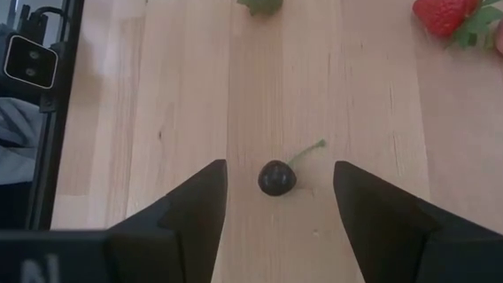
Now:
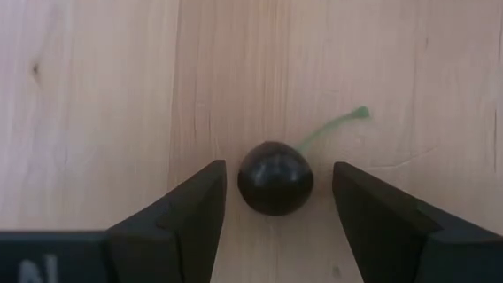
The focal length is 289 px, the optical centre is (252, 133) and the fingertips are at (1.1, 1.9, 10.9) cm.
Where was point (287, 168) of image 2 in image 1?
[281, 173]
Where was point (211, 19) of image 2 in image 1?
[244, 102]
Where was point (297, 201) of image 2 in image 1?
[286, 189]
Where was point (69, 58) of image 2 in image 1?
[176, 128]
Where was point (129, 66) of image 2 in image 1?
[205, 130]
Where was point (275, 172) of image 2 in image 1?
[275, 174]
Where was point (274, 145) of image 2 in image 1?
[275, 161]
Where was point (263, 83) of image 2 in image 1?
[271, 132]
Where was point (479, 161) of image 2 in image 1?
[388, 161]
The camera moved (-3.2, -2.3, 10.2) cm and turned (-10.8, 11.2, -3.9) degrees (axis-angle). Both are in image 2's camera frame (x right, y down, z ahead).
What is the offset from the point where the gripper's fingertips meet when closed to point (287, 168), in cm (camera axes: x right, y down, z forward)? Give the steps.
Same point in image 1: (281, 173)
Lens distortion: small
With the camera's turn undone = (281, 173) rotated by (10.8, -11.2, 3.9) degrees = (223, 118)
Disparity in x = 223 - 287 = -64 px
Pixels from centre = 223 - 252 = -29 px
Depth = (focal length * move right - pixels from centre * move ahead) / disparity = (289 * (-3.2) - (-29) * 10.2) / (-64) = (-924.8 - (-295.8)) / (-64) = -629 / (-64) = 9.8 cm
Right of the camera = (x - centre x) * depth / focal length = (287 - 252) * 9.8 / 289 = 1.2 cm
Down from the camera = (y - centre y) * depth / focal length = (168 - 133) * 9.8 / 289 = 1.2 cm
Offset = (right, down, depth) - fingertips = (1.2, 1.2, 9.8) - (1.1, 1.9, 10.9) = (0.1, -0.7, -1.1) cm
Would closing now pinch that exact spot? maybe
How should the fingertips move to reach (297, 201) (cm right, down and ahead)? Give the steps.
Same point in image 1: (286, 189)
Lens distortion: small
With the camera's turn undone = (286, 189) rotated by (10.8, -11.2, 3.9) degrees = (227, 134)
Disparity in x = 227 - 297 = -70 px
Pixels from centre = 227 - 252 = -25 px
Depth = (focal length * move right - pixels from centre * move ahead) / disparity = (289 * (-3.2) - (-25) * 10.2) / (-70) = (-924.8 - (-255)) / (-70) = -669.8 / (-70) = 9.6 cm
Right of the camera = (x - centre x) * depth / focal length = (297 - 252) * 9.6 / 289 = 1.5 cm
Down from the camera = (y - centre y) * depth / focal length = (201 - 133) * 9.6 / 289 = 2.3 cm
Offset = (right, down, depth) - fingertips = (1.5, 2.3, 9.6) - (1.1, 1.9, 10.9) = (0.4, 0.4, -1.3) cm
Would closing now pinch that exact spot? yes
